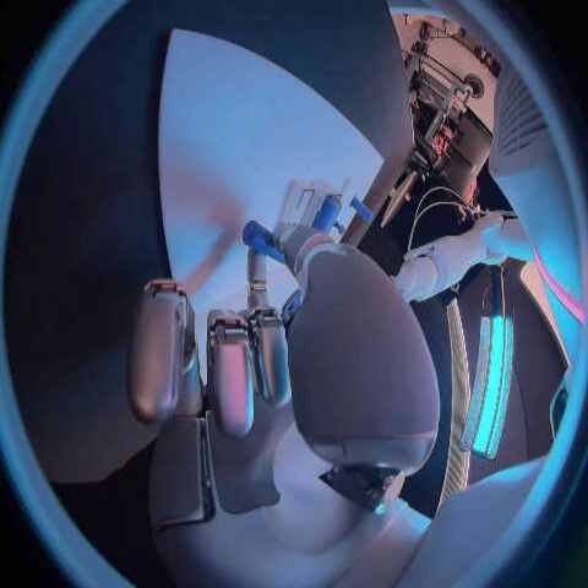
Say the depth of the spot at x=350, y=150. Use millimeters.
The camera sees the spot at x=350, y=150 at a depth of 173mm.
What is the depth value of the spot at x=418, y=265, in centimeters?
Looking through the camera, the spot at x=418, y=265 is about 34.5cm away.
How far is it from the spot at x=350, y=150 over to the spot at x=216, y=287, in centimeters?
The distance of the spot at x=350, y=150 from the spot at x=216, y=287 is about 20.9cm.
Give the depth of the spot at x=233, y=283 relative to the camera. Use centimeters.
The camera is separated from the spot at x=233, y=283 by 17.4cm.
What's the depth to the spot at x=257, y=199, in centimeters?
The distance between the lens and the spot at x=257, y=199 is 12.6cm.
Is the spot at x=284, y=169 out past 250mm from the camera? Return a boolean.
false
